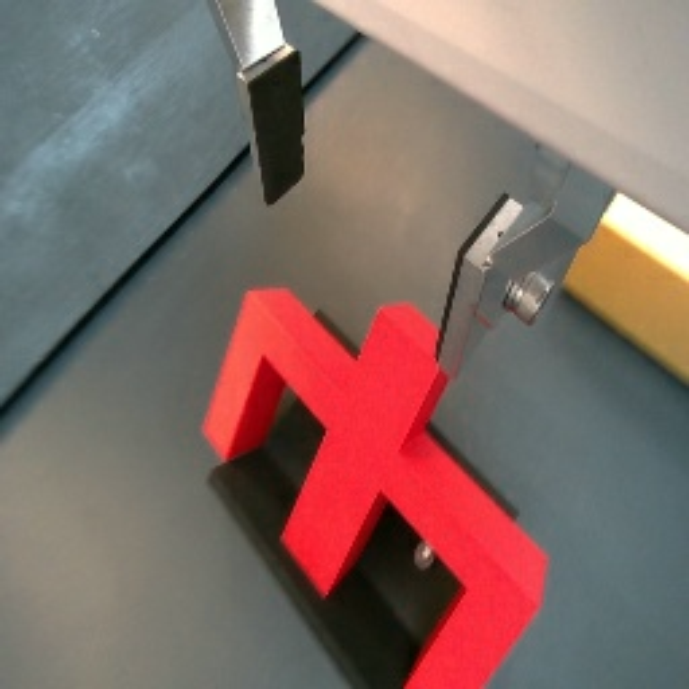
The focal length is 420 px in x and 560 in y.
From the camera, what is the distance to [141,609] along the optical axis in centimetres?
22.7

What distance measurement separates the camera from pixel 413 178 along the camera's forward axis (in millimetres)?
309

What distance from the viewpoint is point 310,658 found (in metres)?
0.21

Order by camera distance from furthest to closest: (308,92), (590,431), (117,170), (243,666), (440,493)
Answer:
(308,92)
(117,170)
(590,431)
(243,666)
(440,493)

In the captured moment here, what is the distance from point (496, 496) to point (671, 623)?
0.10 metres

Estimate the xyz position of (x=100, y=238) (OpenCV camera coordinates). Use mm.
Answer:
(-163, -55, 289)

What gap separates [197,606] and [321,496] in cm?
9.4

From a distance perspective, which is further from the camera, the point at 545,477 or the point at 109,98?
the point at 109,98

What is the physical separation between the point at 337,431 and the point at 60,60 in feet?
0.87

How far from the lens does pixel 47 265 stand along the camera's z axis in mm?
277

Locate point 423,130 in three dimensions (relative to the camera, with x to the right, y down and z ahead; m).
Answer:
(0.067, -0.124, 0.324)

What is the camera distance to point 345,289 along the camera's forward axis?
11.13 inches

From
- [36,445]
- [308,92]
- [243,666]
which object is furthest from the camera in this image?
[308,92]

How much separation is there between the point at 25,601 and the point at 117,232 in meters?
0.18

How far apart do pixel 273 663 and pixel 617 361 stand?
23.0 centimetres

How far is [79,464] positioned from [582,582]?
291mm

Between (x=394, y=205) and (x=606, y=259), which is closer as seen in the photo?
(x=606, y=259)

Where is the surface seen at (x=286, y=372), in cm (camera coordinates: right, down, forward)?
(-2.3, 1.0, 19.4)

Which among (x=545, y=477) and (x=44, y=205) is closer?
(x=545, y=477)

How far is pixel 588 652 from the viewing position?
198 mm

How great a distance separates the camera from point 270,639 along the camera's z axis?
0.705 ft

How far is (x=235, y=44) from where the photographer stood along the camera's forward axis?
0.14 meters

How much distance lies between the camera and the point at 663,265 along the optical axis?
206mm
